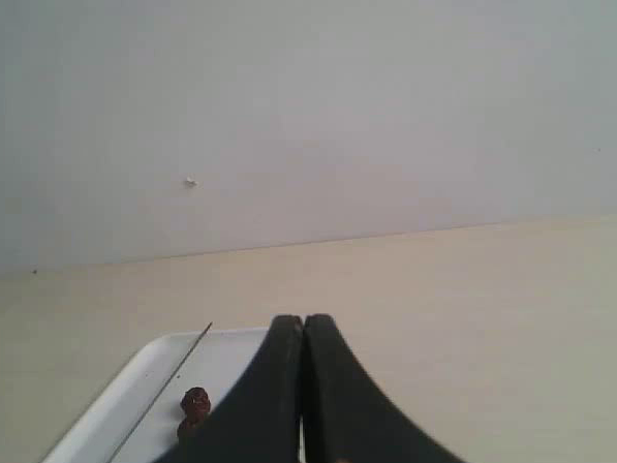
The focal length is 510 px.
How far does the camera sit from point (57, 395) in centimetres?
52.9

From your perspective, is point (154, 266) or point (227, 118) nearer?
point (227, 118)

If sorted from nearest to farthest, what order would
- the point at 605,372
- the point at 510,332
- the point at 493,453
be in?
the point at 493,453, the point at 605,372, the point at 510,332

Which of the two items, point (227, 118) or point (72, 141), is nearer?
point (227, 118)

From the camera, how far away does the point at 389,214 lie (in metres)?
0.72

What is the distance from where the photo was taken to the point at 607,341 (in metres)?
0.43

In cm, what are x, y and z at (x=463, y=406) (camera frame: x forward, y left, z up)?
(40.1, -11.9, -13.4)

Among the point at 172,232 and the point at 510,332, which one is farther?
the point at 172,232

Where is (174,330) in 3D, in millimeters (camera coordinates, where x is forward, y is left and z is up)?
(600, 157, -115)

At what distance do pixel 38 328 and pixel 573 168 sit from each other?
28.10 inches

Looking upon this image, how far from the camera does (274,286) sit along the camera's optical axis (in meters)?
0.65

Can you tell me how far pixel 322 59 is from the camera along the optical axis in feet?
2.12

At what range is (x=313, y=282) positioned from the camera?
0.64 meters

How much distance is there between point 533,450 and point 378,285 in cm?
26.8

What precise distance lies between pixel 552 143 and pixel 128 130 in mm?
590

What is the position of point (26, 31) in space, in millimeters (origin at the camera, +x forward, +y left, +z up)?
(739, 415, 294)

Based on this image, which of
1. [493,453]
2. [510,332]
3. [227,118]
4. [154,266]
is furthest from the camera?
[154,266]

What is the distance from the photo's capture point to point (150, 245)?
2.825ft

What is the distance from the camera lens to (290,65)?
660mm

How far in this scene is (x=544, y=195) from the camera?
0.66 metres

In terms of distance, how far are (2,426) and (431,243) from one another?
1.695 feet

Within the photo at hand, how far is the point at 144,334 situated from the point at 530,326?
41.8 cm

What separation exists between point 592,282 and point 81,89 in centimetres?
71.8
